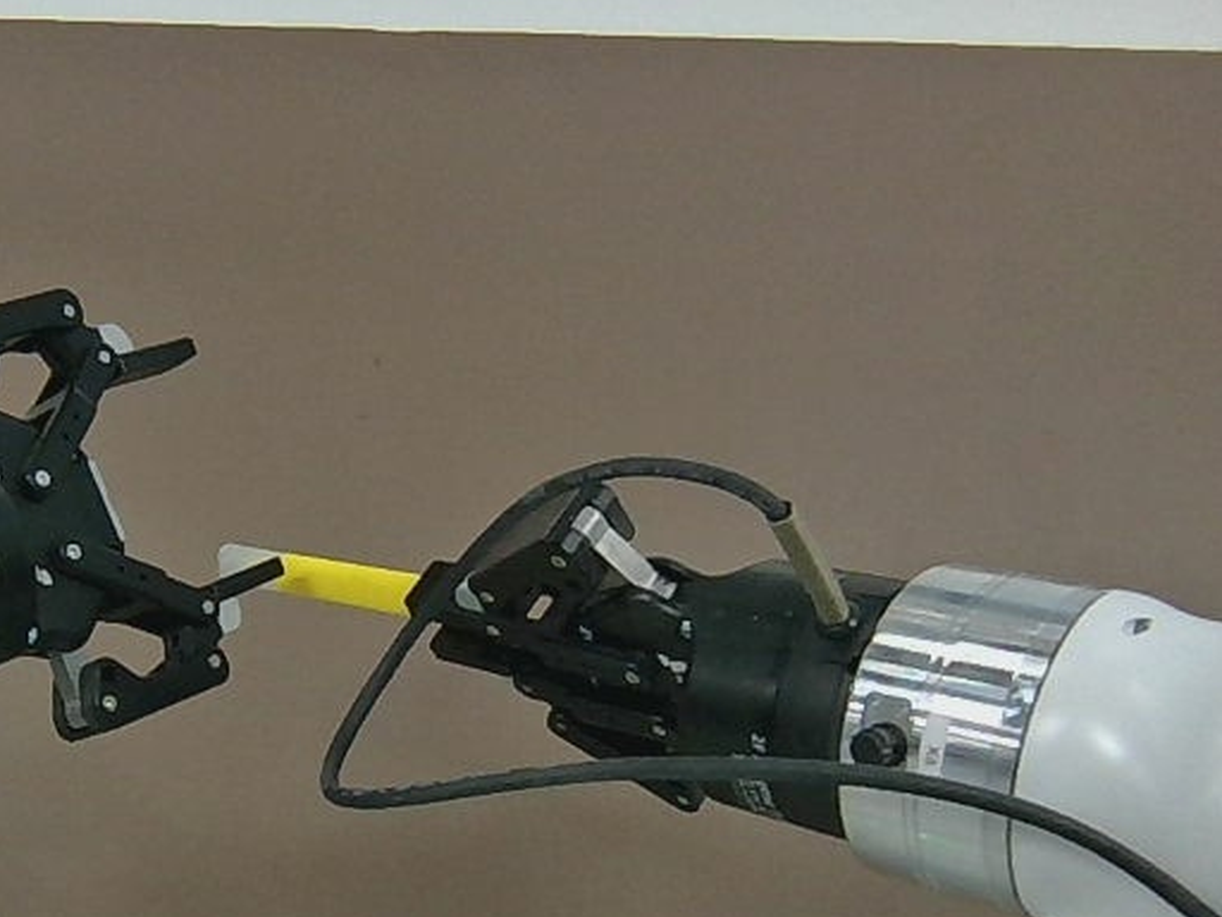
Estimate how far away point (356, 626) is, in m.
0.89
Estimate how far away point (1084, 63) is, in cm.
93.5
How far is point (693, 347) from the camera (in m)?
0.91
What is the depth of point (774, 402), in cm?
90.1
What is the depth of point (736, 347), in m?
0.91
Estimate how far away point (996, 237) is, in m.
0.93
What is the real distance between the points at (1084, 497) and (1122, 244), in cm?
15.1
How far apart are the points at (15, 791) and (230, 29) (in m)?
0.45
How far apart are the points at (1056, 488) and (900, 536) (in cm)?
9.0
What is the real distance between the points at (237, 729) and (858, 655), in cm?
48.9
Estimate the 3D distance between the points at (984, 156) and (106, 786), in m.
0.61
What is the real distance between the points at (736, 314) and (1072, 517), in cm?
21.5
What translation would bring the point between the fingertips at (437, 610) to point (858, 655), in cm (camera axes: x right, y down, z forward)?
10.5, 1.7, -15.2
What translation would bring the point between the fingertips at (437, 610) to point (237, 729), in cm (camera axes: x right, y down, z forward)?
-9.6, 5.4, 29.2
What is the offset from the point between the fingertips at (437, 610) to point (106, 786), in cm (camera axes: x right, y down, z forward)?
-16.5, 8.5, 28.7
